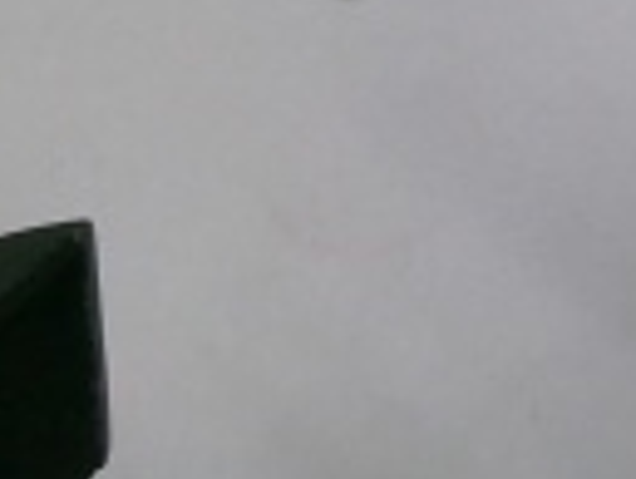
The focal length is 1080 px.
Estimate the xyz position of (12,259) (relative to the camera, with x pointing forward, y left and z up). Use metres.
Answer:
(0.082, 0.022, -0.001)

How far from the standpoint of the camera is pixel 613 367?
14.8 cm

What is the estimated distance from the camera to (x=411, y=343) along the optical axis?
161 mm

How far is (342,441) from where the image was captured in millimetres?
154

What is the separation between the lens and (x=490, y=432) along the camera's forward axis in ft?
0.487

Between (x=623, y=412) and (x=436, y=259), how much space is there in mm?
40

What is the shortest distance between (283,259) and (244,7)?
0.219ft

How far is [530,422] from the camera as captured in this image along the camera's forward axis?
14.8cm

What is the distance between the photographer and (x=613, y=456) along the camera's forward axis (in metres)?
0.141

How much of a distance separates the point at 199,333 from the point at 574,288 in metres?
0.059

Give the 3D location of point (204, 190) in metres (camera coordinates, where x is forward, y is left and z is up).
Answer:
(0.192, 0.019, 0.009)

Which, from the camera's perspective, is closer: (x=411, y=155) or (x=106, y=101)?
(x=411, y=155)

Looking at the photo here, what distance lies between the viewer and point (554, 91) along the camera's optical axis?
0.184 m

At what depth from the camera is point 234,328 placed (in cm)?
17.2

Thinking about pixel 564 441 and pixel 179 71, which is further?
pixel 179 71

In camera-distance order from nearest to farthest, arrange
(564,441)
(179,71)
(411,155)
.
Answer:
(564,441) → (411,155) → (179,71)

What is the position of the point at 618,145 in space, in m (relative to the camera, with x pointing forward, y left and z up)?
(0.172, -0.050, 0.015)

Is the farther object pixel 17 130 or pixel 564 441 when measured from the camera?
pixel 17 130

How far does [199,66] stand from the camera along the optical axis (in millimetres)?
213

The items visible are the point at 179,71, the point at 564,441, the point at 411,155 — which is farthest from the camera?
the point at 179,71

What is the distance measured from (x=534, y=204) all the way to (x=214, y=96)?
0.224 ft

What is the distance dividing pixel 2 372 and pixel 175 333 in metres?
0.100

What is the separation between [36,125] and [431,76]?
0.077m
